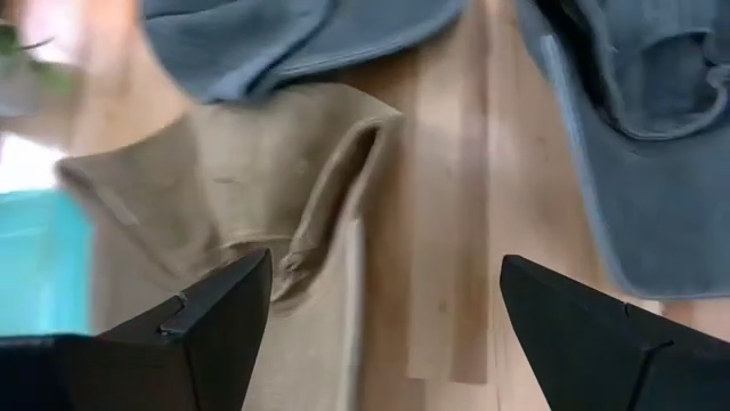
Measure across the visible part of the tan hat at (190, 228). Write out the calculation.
Actual size ≈ 15.7 cm
Edges: (89, 211), (358, 258)
Size in the image = √((358 − 89)² + (258 − 211)²) = 273 px
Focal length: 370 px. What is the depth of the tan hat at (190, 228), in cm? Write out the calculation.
Depth = focal length × actual size ÷ size in the image = 370 × 15.7 ÷ 273 = 21.3 cm
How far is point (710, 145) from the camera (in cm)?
18.4
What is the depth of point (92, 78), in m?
0.289
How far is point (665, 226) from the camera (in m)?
0.183
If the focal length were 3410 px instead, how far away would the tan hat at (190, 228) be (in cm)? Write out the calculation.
Depth = focal length × actual size ÷ size in the image = 3410 × 15.7 ÷ 273 = 196.1 cm
